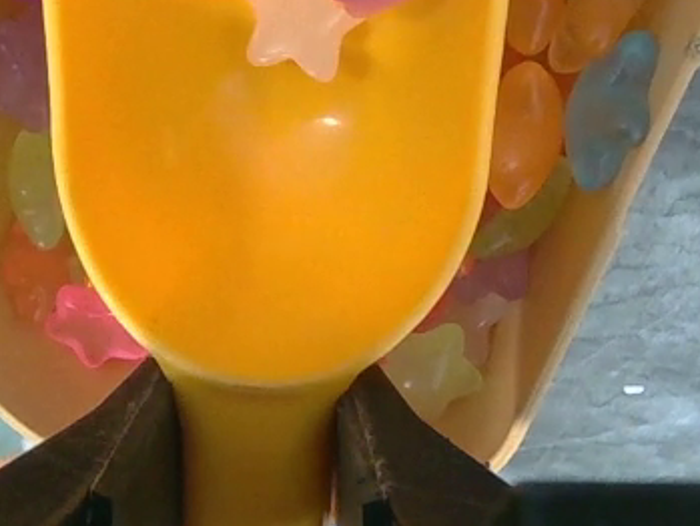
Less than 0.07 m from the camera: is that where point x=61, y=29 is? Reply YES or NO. NO
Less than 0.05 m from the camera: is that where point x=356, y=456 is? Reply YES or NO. NO
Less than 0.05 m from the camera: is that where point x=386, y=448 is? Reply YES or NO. NO
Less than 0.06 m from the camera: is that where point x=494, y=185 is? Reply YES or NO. NO
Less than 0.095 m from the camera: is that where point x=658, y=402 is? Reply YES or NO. NO
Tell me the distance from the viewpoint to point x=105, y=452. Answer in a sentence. The distance from the camera to point x=105, y=452 is 9.4 cm.
